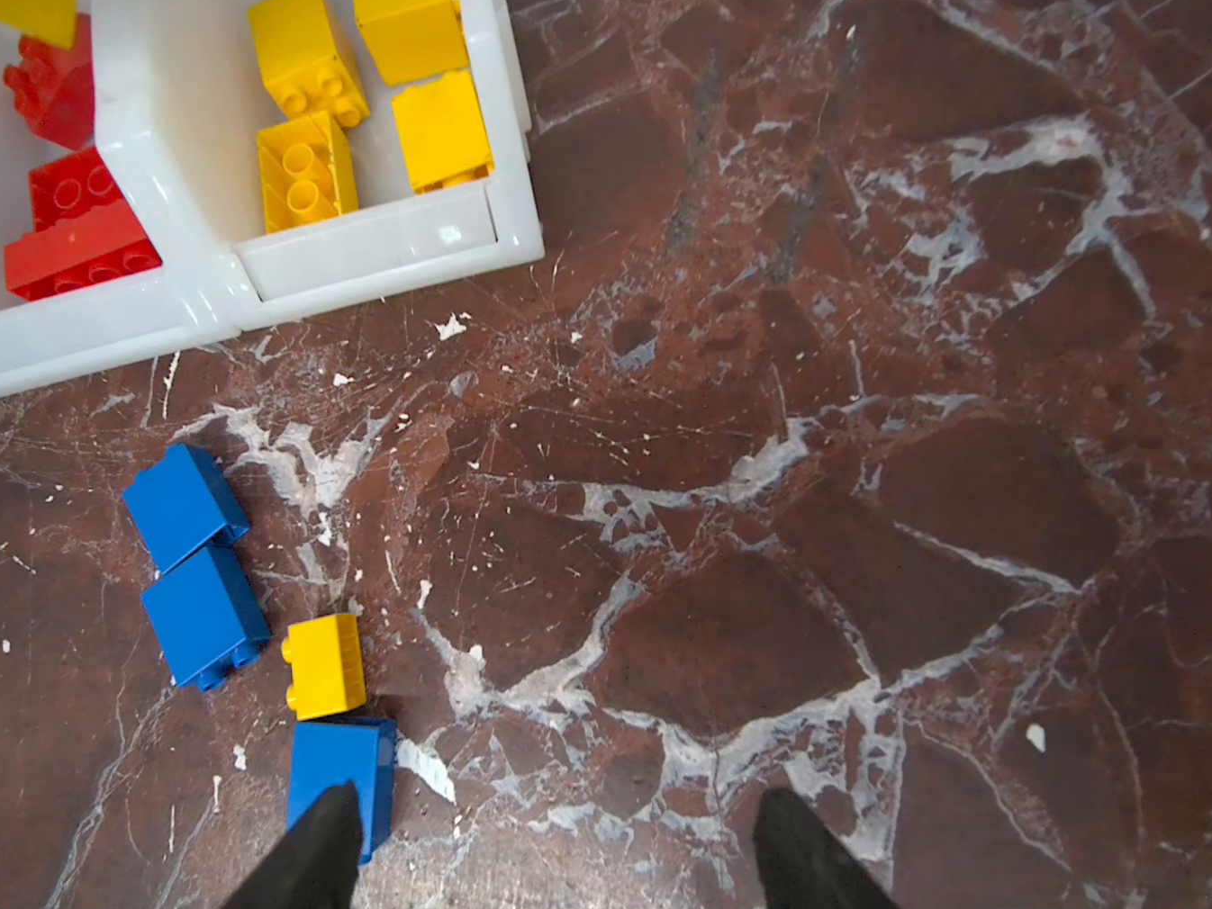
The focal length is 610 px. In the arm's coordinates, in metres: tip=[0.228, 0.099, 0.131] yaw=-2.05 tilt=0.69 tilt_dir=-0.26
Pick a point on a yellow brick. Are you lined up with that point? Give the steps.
Yellow brick: pixel (322, 645)
Where the gripper would land, going straight down: (607, 695)
Gap right in the image: about -0.100 m
Gap up in the image: about 0.017 m
Image right, in the arm's axes = (cos(yaw), sin(yaw)) = (cos(-2.05), sin(-2.05)) = (-0.461, -0.887)
Image up, in the arm's axes = (-sin(yaw), cos(yaw)) = (0.887, -0.461)
Move = gap right * image right + gap up * image up = -0.100 * (-0.461, -0.887) + 0.017 * (0.887, -0.461) = (0.061, 0.081) m
Target = tip + move = (0.228, 0.099) + (0.061, 0.081) = (0.289, 0.180) m
Length of the move = sqrt(0.061^2 + 0.081^2) = 0.101 m
Lined up (within 0.02 m)? 0.101 >= 0.02, so no
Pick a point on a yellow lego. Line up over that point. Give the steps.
Yellow lego: pixel (311, 78)
Where the gripper would land, going straight down: (607, 695)
Gap right in the image: about -0.111 m
Gap up in the image: about 0.224 m
Image right, in the arm's axes = (cos(yaw), sin(yaw)) = (cos(-2.05), sin(-2.05)) = (-0.461, -0.887)
Image up, in the arm's axes = (-sin(yaw), cos(yaw)) = (0.887, -0.461)
Move = gap right * image right + gap up * image up = -0.111 * (-0.461, -0.887) + 0.224 * (0.887, -0.461) = (0.250, -0.005) m
Target = tip + move = (0.228, 0.099) + (0.250, -0.005) = (0.478, 0.094) m
Length of the move = sqrt(0.250^2 + (-0.005)^2) = 0.250 m
Lined up to begin with (within 0.02 m)? 0.250 >= 0.02, so no
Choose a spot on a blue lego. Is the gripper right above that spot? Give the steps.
Blue lego: pixel (214, 634)
Where the gripper would land, going straight down: (607, 695)
Gap right in the image: about -0.143 m
Gap up in the image: about 0.020 m
Image right, in the arm's axes = (cos(yaw), sin(yaw)) = (cos(-2.05), sin(-2.05)) = (-0.461, -0.887)
Image up, in the arm's axes = (-sin(yaw), cos(yaw)) = (0.887, -0.461)
Move = gap right * image right + gap up * image up = -0.143 * (-0.461, -0.887) + 0.020 * (0.887, -0.461) = (0.084, 0.118) m
Target = tip + move = (0.228, 0.099) + (0.084, 0.118) = (0.312, 0.217) m
Length of the move = sqrt(0.084^2 + 0.118^2) = 0.145 m
Lined up (within 0.02 m)? 0.145 >= 0.02, so no
